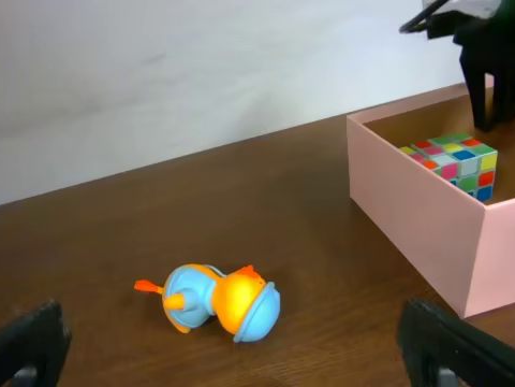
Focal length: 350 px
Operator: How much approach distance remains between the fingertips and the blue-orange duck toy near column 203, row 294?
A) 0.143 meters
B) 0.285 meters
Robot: A) 0.143 meters
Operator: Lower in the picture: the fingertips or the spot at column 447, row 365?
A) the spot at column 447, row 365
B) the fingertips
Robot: A) the spot at column 447, row 365
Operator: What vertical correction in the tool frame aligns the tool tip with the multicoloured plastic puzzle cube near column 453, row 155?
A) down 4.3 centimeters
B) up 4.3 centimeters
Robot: A) down 4.3 centimeters
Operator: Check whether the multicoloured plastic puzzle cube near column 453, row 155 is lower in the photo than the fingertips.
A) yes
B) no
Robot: B) no
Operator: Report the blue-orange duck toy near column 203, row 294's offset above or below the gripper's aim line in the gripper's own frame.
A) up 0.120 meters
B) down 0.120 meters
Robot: B) down 0.120 meters
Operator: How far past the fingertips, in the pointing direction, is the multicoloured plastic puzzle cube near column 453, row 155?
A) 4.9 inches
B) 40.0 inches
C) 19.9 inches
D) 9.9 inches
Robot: D) 9.9 inches
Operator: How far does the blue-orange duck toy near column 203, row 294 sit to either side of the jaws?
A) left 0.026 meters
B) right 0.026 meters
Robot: A) left 0.026 meters
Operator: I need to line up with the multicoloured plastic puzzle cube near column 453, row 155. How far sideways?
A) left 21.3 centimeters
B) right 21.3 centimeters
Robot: B) right 21.3 centimeters
